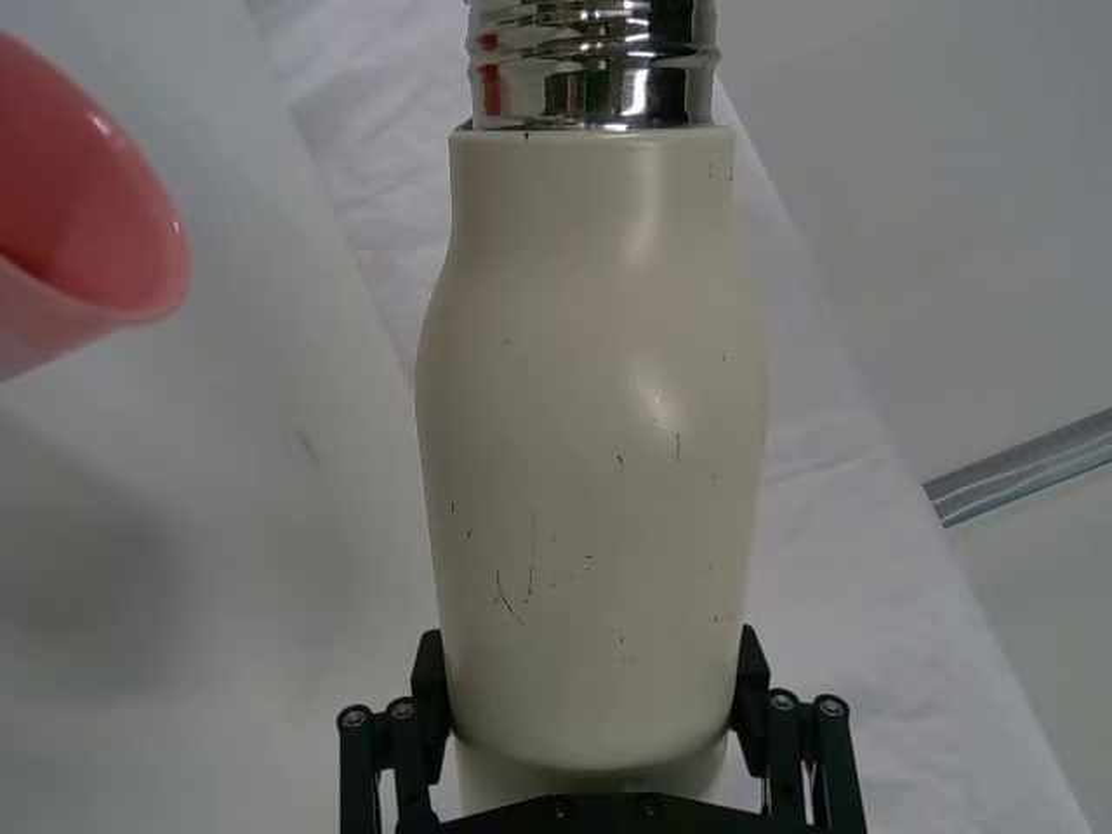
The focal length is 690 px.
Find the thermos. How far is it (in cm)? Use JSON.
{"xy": [591, 450], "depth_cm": 11.1}
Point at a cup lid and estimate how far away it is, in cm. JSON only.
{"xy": [77, 211], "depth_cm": 16.4}
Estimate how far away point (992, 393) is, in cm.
69.6
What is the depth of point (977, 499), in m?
0.692
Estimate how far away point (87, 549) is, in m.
0.203
